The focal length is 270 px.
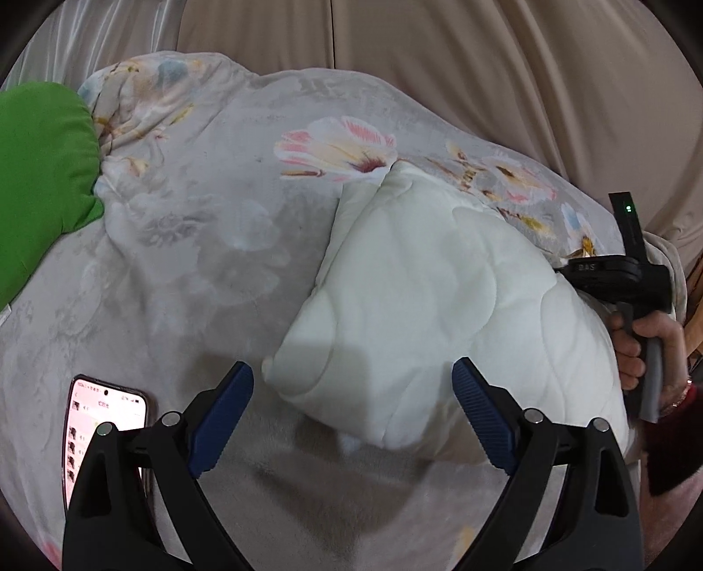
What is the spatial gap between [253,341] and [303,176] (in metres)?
0.227

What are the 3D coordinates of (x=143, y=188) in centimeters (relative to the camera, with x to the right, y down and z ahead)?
(-25.8, -12.0, 24.5)

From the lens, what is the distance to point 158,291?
0.553 feet

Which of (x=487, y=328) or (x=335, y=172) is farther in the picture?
(x=335, y=172)

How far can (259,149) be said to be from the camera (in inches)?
13.46

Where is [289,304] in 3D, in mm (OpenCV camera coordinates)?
(-44, 13, 191)

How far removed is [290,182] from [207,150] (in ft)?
0.520

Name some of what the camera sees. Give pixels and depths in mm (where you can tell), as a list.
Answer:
- phone (116,406)
- cream-white quilted garment (440,299): 129 mm
- green cushion (40,176)
- grey floral blanket (198,220): 230 mm

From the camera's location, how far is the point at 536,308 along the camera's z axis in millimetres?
126

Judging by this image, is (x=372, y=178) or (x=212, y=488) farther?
(x=372, y=178)

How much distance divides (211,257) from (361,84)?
457 millimetres

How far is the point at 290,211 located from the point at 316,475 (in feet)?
0.763

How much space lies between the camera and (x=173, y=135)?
0.316m

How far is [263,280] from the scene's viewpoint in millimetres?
199

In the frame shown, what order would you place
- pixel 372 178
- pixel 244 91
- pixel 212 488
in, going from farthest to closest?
pixel 244 91 > pixel 372 178 > pixel 212 488

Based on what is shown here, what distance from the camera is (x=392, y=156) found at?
0.377 m

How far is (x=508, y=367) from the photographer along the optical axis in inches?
4.46

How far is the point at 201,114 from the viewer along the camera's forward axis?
35.2 cm
